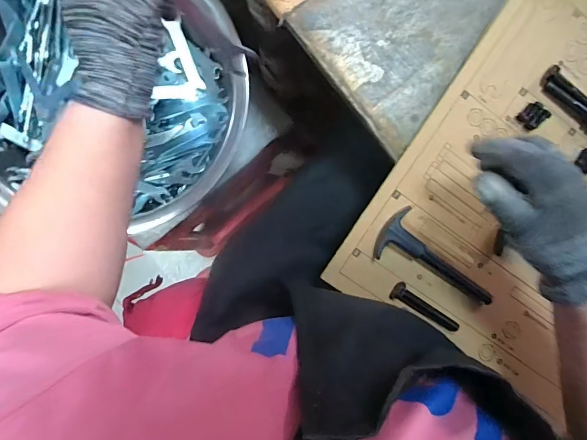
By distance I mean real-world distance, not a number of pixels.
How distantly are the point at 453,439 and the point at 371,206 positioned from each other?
206mm

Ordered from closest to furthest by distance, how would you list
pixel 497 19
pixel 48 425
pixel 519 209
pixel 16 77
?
pixel 48 425 → pixel 519 209 → pixel 497 19 → pixel 16 77

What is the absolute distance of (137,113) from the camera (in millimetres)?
310

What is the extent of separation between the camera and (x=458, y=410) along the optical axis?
0.244m

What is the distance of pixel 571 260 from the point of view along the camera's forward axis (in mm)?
255

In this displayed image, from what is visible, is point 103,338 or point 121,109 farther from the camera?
point 121,109

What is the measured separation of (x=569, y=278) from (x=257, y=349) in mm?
217

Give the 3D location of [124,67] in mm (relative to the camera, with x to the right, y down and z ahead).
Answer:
(-115, -106, 290)

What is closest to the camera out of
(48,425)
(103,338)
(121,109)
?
(48,425)

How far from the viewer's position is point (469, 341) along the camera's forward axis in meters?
0.382

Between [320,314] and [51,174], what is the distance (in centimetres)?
21.5

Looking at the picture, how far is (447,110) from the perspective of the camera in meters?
0.368

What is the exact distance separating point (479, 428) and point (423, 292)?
0.499 feet

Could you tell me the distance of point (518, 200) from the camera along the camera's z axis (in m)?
0.266

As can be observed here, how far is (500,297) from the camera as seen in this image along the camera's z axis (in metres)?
0.385

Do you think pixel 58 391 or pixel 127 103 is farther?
pixel 127 103

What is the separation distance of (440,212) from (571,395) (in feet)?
0.628

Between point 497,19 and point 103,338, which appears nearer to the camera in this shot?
point 103,338

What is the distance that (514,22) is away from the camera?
0.363 metres

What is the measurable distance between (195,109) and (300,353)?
1.366 feet

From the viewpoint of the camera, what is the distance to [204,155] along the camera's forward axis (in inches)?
21.17

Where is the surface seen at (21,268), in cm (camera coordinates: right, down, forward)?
(-18.3, 3.3, 29.0)

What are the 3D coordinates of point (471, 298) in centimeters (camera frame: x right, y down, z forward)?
(18.0, 7.9, 38.1)
